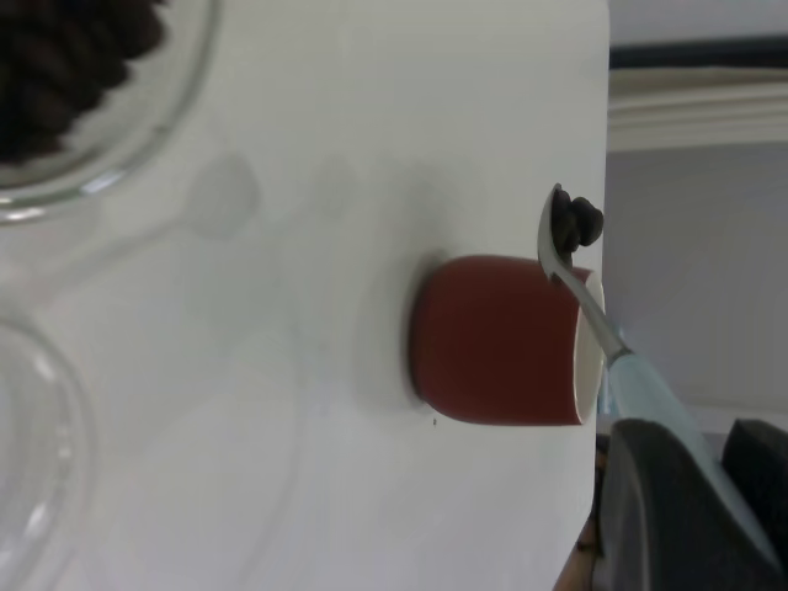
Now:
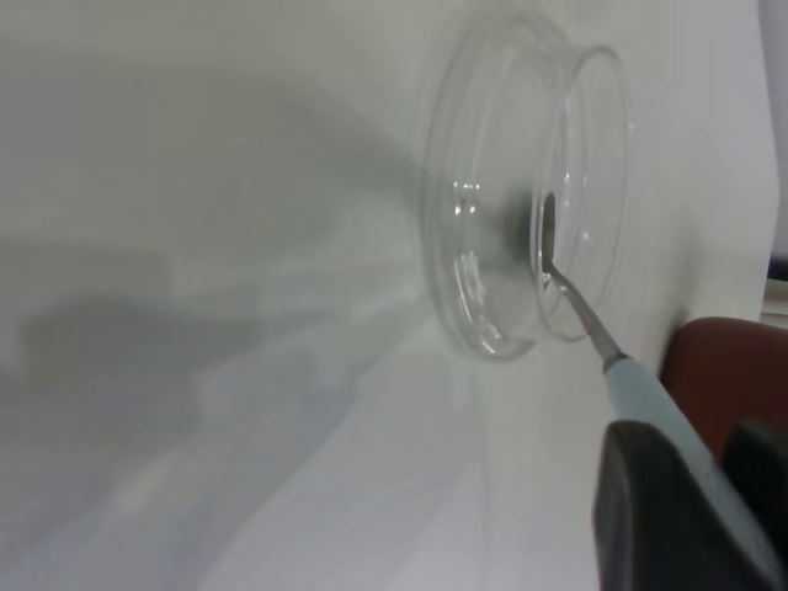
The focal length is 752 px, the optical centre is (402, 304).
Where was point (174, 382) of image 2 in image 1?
out of view
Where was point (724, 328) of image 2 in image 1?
[458, 283]
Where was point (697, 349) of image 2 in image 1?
[432, 315]
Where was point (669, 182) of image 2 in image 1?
[339, 163]
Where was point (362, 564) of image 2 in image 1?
out of view
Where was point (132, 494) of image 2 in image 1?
out of view
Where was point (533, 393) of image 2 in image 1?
[128, 559]
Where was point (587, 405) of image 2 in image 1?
[263, 477]
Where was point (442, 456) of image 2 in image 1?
out of view
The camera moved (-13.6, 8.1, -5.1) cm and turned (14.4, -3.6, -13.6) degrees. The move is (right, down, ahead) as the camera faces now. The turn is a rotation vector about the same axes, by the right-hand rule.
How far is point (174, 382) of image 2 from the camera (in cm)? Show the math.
Match in image 1: out of view, so can't triangulate
Estimated depth: about 12.0 cm
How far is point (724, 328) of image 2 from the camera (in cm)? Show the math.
Match in image 1: (458, 283)
Lens distortion: small
With the camera's turn undone = (458, 283) rotated by (-14.4, 3.6, 13.6) degrees = (488, 494)
Disparity in x = 488 - 724 = -236 px
Pixels from centre = 488 - 402 = 86 px
Depth = (focal length * move right - pixels from centre * move ahead) / disparity = (752 * (-13.6) - 86 * (-5.1)) / (-236) = (-10227.2 - (-438.6)) / (-236) = -9788.6 / (-236) = 41.5 cm
